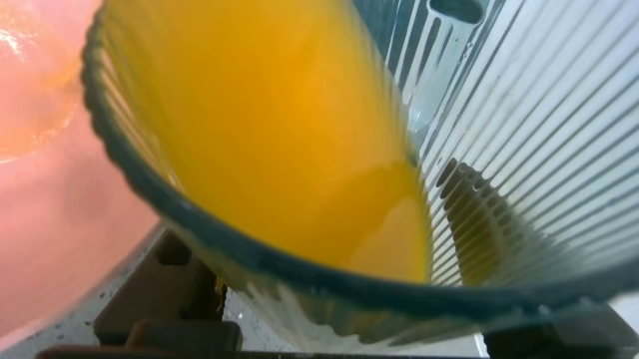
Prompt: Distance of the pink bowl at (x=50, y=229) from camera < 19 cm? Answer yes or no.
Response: yes

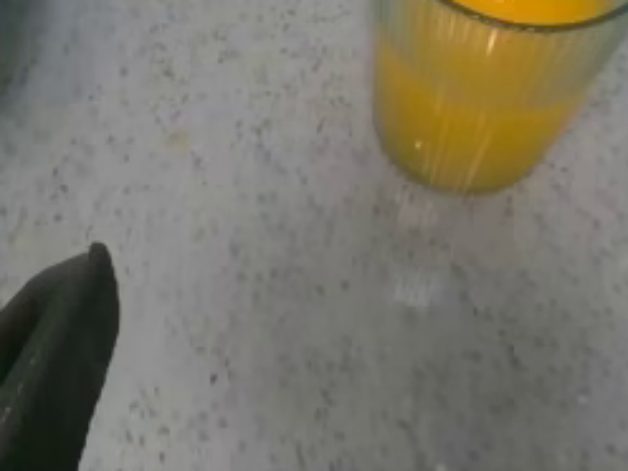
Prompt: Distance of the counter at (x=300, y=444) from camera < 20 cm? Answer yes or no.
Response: no

